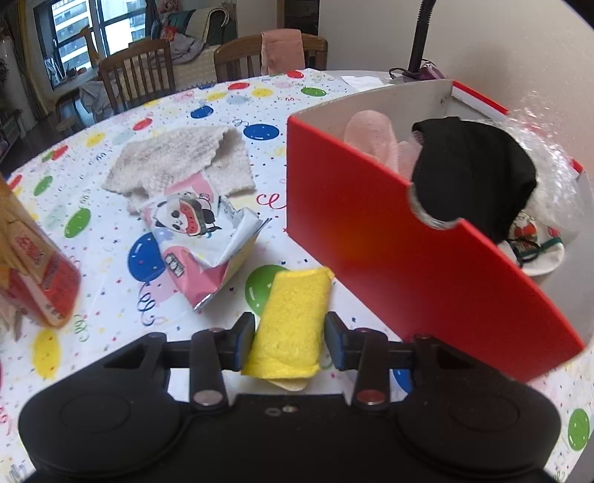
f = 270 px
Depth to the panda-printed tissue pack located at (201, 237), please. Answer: 18.6 centimetres
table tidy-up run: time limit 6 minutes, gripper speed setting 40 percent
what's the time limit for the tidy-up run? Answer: the time limit is 6 minutes.
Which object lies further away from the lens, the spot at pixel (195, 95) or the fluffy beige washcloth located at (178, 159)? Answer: The spot at pixel (195, 95)
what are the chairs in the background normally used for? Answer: sitting on
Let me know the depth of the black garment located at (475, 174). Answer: 16.2 centimetres
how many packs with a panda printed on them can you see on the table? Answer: one
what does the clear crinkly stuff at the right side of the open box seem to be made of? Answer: it looks like it's made of thin plastic.
